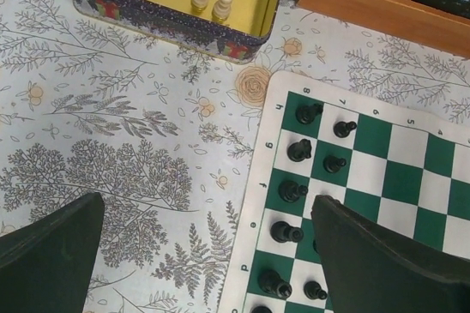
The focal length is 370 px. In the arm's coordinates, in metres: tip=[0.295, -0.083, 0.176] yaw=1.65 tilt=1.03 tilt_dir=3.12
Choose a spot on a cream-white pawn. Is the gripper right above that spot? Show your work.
Cream-white pawn: at (221, 9)
Where the gripper would land: (175, 208)
Gap right in the picture ≈ 0.036 m
Gap up in the picture ≈ 0.176 m
Picture right, in the arm's axes = (cos(yaw), sin(yaw)) = (cos(1.65), sin(1.65)) = (-0.079, 0.997)
Picture up, in the arm's axes = (-sin(yaw), cos(yaw)) = (-0.997, -0.079)
Move = gap right × picture right + gap up × picture up = 0.036 × (-0.079, 0.997) + 0.176 × (-0.997, -0.079) = (-0.178, 0.022) m
New position = tip + move = (0.295, -0.083) + (-0.178, 0.022) = (0.117, -0.061) m
Length of the move = √((-0.178)² + 0.022²) = 0.179 m
Lined up (within 0.02 m)? 0.179 ≥ 0.02, so no
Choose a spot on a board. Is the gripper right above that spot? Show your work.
Board: at (413, 180)
Where the gripper would land: (175, 208)
Gap right in the picture ≈ 0.230 m
Gap up in the picture ≈ 0.029 m
Picture right, in the arm's axes = (cos(yaw), sin(yaw)) = (cos(1.65), sin(1.65)) = (-0.079, 0.997)
Picture up, in the arm's axes = (-sin(yaw), cos(yaw)) = (-0.997, -0.079)
Move = gap right × picture right + gap up × picture up = 0.230 × (-0.079, 0.997) + 0.029 × (-0.997, -0.079) = (-0.047, 0.227) m
New position = tip + move = (0.295, -0.083) + (-0.047, 0.227) = (0.248, 0.144) m
Length of the move = √((-0.047)² + 0.227²) = 0.232 m
Lined up (within 0.02 m)? 0.232 ≥ 0.02, so no
